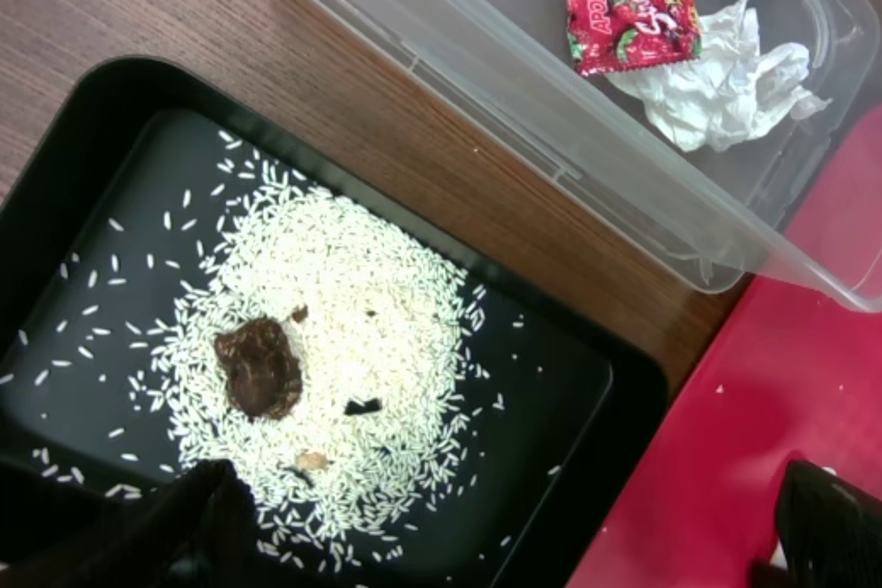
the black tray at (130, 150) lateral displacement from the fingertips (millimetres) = 154 left
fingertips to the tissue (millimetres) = 92 right, 43 up, 188 forward
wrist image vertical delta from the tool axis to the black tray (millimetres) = 28 up
